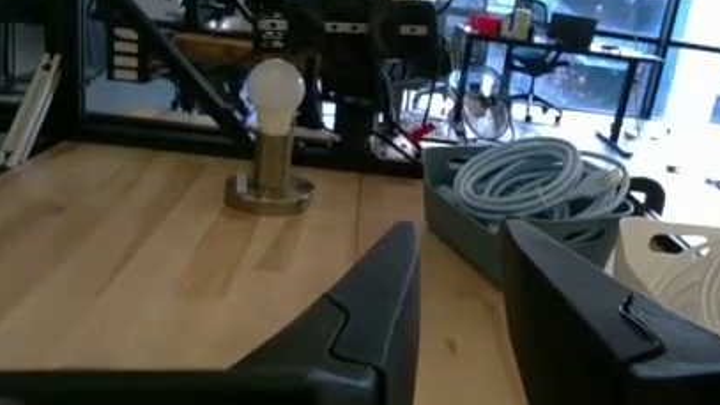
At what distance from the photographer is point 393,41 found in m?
0.588

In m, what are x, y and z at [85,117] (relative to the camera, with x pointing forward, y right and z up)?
(0.771, -0.350, 0.111)

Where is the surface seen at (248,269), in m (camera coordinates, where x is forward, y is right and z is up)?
(0.506, -0.092, -0.056)

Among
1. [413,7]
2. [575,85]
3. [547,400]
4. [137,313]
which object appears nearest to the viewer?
[547,400]

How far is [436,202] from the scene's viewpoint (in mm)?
595

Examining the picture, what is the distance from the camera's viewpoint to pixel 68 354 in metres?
0.384

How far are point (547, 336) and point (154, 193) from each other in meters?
0.599

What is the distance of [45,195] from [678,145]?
14.283 feet

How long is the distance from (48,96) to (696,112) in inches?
185.52

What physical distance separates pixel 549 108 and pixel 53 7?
12.672 feet

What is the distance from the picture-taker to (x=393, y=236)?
0.335ft

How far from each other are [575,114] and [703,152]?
95.0 centimetres

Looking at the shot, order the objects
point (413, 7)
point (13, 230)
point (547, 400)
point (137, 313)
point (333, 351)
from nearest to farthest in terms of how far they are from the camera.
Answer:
point (333, 351) → point (547, 400) → point (137, 313) → point (13, 230) → point (413, 7)

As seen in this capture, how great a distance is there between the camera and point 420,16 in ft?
1.918

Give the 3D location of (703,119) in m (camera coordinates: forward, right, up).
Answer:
(4.283, 2.719, 0.652)

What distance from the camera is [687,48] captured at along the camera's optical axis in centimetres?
416.1

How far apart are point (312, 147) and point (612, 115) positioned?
396.3 cm

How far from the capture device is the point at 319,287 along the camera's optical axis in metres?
0.492

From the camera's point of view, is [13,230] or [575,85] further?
[575,85]

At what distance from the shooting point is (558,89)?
415.2cm

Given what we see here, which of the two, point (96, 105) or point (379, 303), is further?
point (96, 105)

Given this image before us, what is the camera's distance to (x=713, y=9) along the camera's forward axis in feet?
13.364

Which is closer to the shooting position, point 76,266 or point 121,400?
point 121,400
